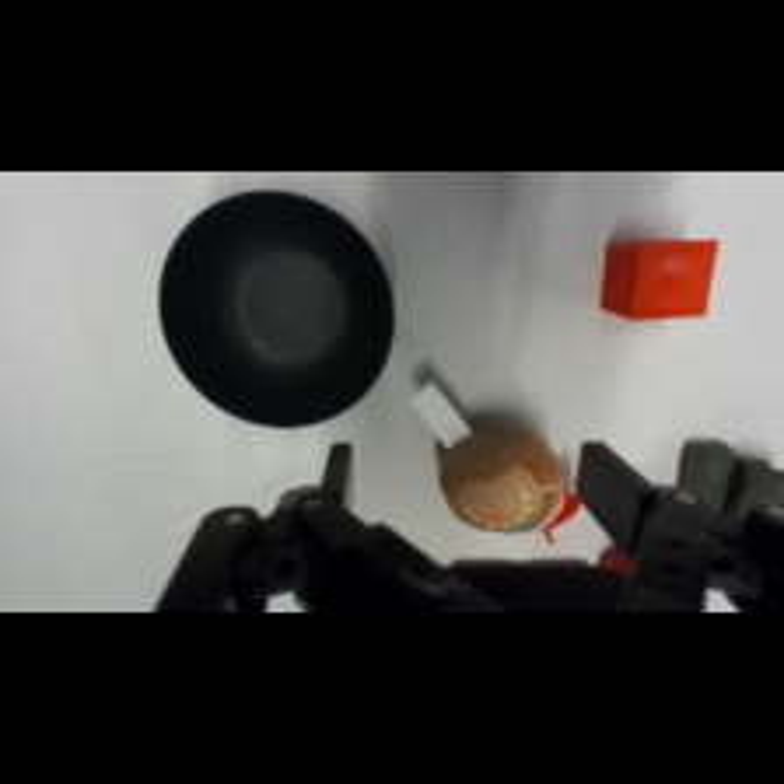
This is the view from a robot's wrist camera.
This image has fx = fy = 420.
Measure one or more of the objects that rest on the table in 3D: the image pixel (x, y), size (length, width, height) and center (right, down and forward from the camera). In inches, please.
- red box: [666, 281]; [2.4, 2.2, 2.0]; [8.0, -3.5, 13.2] in
- black bowl: [278, 309]; [6.7, 6.6, 2.4]; [-3.4, -2.5, 13.6] in

